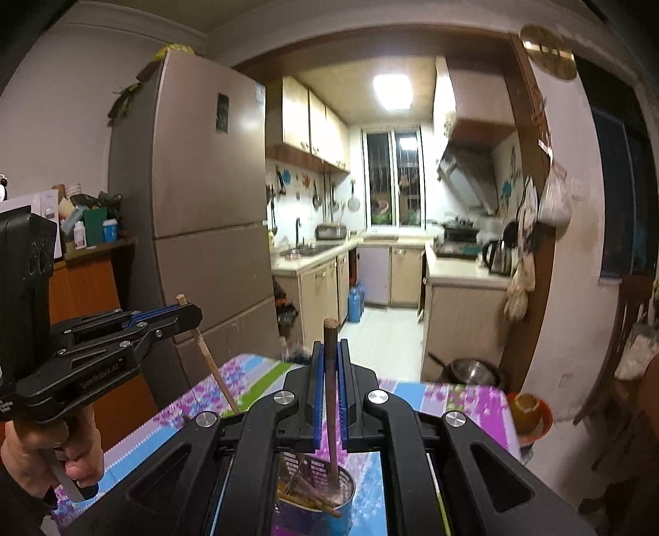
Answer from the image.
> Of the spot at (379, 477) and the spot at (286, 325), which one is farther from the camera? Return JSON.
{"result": "spot at (286, 325)"}
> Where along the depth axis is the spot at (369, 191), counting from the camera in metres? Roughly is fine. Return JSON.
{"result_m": 3.1}
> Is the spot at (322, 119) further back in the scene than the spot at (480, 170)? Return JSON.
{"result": true}
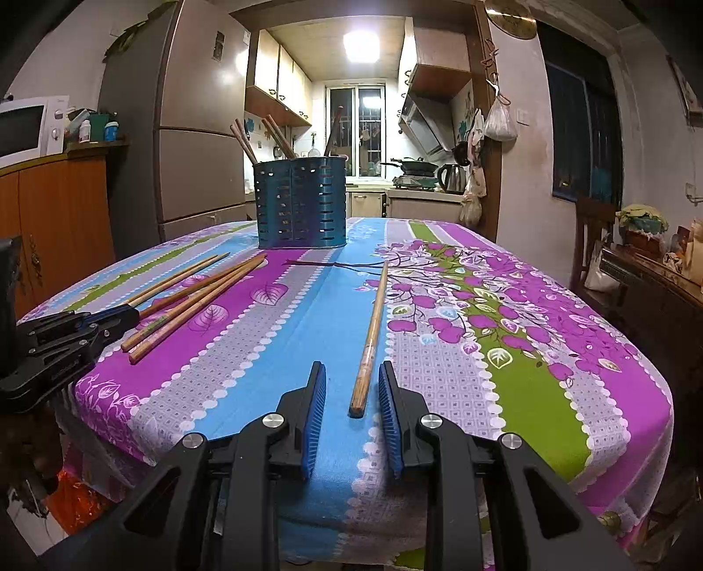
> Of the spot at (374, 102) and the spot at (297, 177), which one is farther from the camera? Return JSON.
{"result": "spot at (374, 102)"}
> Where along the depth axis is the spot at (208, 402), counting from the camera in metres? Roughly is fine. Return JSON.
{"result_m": 0.1}
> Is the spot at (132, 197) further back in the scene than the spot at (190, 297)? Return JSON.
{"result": true}
